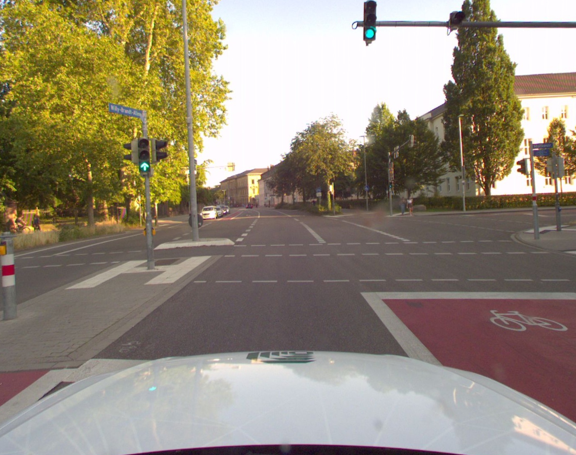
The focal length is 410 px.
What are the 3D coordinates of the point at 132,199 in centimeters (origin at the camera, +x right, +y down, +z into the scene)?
(-1436, -258, 3690)

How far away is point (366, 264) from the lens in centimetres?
1000

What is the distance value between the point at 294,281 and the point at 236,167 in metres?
34.6

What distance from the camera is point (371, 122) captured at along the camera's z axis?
181ft

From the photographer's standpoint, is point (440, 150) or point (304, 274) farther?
point (440, 150)

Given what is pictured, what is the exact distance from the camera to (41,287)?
28.2ft

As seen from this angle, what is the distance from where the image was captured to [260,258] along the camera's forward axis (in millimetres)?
11394

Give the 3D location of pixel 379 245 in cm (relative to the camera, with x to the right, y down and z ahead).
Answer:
(316, 58, 1446)

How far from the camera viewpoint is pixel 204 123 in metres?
37.3

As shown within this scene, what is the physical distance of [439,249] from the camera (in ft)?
42.6

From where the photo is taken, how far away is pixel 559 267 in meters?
9.53

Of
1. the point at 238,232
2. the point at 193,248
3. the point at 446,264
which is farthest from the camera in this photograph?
the point at 238,232

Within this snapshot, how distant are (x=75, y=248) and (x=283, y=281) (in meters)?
13.9

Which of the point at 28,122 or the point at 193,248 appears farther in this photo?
the point at 28,122

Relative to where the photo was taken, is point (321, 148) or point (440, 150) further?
point (440, 150)

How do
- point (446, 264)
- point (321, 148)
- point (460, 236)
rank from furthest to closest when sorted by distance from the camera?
1. point (321, 148)
2. point (460, 236)
3. point (446, 264)

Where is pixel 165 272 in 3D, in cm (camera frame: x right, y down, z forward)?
(-283, 100, 940)

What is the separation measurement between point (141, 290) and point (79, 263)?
630 cm

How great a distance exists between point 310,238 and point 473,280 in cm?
1007

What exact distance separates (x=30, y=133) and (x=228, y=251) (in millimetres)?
17488

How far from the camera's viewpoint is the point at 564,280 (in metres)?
7.98

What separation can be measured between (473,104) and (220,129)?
81.8ft

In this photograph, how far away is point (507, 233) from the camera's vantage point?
1841 centimetres
